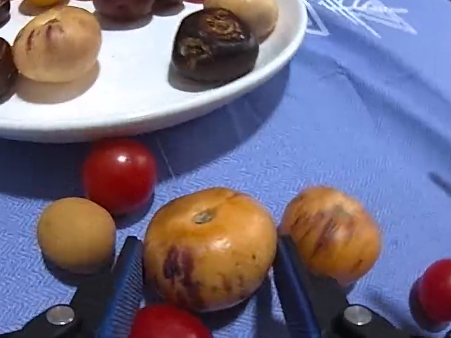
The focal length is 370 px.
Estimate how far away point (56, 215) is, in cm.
11.9
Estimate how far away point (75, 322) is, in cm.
7.5
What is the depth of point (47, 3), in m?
0.218
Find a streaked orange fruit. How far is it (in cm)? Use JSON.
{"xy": [331, 232], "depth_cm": 11.8}
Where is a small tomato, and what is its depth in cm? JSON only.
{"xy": [445, 288], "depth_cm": 11.9}
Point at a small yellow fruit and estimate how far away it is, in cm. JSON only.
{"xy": [75, 234], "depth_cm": 11.7}
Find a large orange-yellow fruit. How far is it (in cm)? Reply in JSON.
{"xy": [209, 247], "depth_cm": 10.3}
